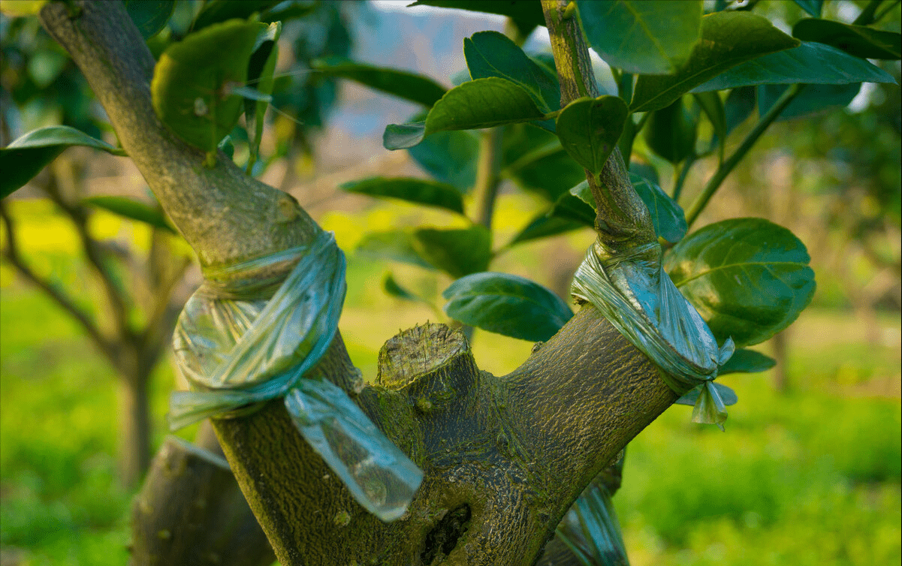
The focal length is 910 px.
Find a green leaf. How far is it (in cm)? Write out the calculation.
Position in the image: (801, 68)
Opposite edges: (695, 90), (889, 74)
Size in pixels = sqrt((889 - 695)^2 + (90 - 74)^2) = 195 px
Real size: about 9.4 cm
Depth = focal length * real size / size in pixels = 910 * 9.4 / 195 = 43.9 cm
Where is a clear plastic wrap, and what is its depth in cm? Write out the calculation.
Position in the image: (281, 359)
Opposite edges: (210, 272), (402, 513)
Size in pixels = sqrt((402 - 210)^2 + (513 - 272)^2) = 308 px
Real size: about 12.7 cm
Depth = focal length * real size / size in pixels = 910 * 12.7 / 308 = 37.5 cm
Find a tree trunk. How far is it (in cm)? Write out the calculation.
Position in the image: (134, 429)
Opposite edges: (134, 375), (134, 486)
Size in pixels = 486 - 375 = 111 px
Real size: about 24.4 cm
Depth = focal length * real size / size in pixels = 910 * 24.4 / 111 = 200.0 cm
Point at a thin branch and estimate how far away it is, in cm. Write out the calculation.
Position in the image: (97, 262)
Opposite edges: (52, 185), (133, 338)
Size in pixels = sqrt((133 - 52)^2 + (338 - 185)^2) = 173 px
Real size: about 33.4 cm
Depth = focal length * real size / size in pixels = 910 * 33.4 / 173 = 175.7 cm
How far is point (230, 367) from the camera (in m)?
0.364
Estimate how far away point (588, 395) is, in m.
0.442
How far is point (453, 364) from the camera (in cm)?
44.6
